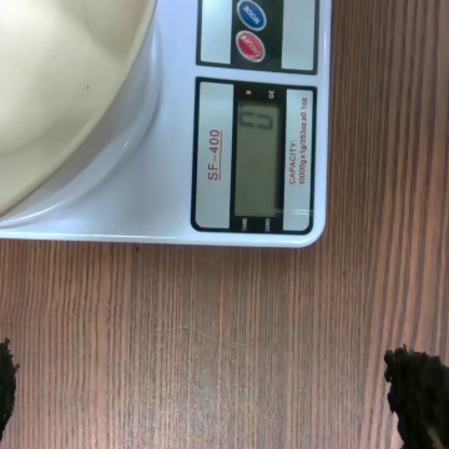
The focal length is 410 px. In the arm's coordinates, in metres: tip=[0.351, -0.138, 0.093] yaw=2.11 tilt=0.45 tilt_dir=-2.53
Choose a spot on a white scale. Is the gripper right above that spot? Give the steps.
White scale: pixel (201, 168)
Going straight down, the gripper lands at: (217, 292)
Offset right in the picture ~ -0.007 m
Offset up in the picture ~ 0.058 m
Picture right, in the arm's axes = (cos(yaw), sin(yaw)) = (cos(2.11), sin(2.11)) = (-0.513, 0.858)
Picture up, in the arm's axes = (-sin(yaw), cos(yaw)) = (-0.858, -0.513)
Move = offset right * picture right + offset up * picture up = -0.007 * (-0.513, 0.858) + 0.058 * (-0.858, -0.513) = (-0.046, -0.036) m
New position = tip + move = (0.351, -0.138) + (-0.046, -0.036) = (0.305, -0.174) m
Length of the move = sqrt((-0.046)**2 + (-0.036)**2) = 0.058 m
Lined up (within 0.02 m)? 0.058 >= 0.02, so no
